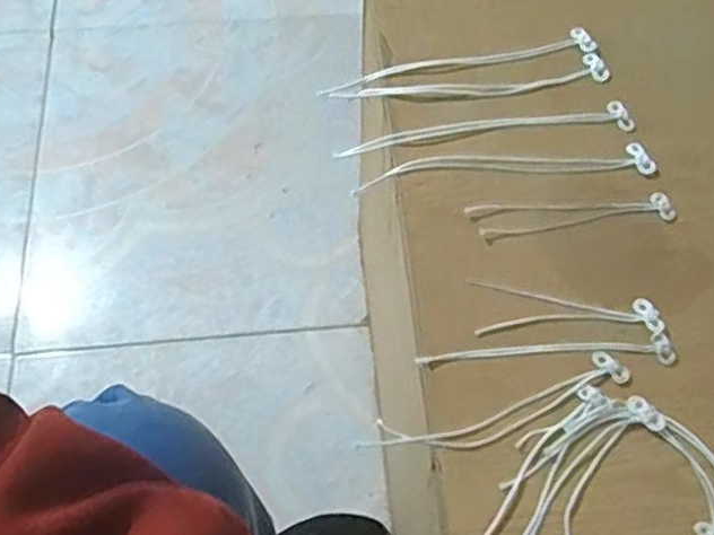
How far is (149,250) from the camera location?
894 millimetres

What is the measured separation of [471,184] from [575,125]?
0.09 m

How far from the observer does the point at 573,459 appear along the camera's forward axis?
382 mm

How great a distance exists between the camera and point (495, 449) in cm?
38.7

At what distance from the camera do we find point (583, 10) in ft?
1.76

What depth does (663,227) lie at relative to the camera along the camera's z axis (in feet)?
1.48

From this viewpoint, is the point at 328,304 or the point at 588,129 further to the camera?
the point at 328,304

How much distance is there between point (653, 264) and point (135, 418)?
313mm

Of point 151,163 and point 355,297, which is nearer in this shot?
point 355,297

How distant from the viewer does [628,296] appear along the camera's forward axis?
429 mm

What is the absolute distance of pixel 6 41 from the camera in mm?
1052

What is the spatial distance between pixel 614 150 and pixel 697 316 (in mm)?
125

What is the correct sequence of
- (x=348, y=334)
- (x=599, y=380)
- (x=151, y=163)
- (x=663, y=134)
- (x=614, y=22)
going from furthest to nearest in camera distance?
(x=151, y=163)
(x=348, y=334)
(x=614, y=22)
(x=663, y=134)
(x=599, y=380)

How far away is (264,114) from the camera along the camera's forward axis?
0.99 m

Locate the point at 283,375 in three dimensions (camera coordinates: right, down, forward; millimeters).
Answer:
(-84, 123, 820)

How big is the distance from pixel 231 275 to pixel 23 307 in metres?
0.24

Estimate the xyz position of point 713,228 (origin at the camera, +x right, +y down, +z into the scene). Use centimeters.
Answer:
(22.6, -2.5, 45.0)

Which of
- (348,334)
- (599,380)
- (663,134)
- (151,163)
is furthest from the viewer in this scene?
(151,163)

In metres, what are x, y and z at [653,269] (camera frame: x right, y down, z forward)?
(0.183, 0.001, 0.437)

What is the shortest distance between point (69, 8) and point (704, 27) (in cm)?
91.1

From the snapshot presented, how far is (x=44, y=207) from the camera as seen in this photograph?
0.92 m

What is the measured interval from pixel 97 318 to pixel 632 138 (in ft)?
2.08

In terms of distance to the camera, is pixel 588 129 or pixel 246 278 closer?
pixel 588 129
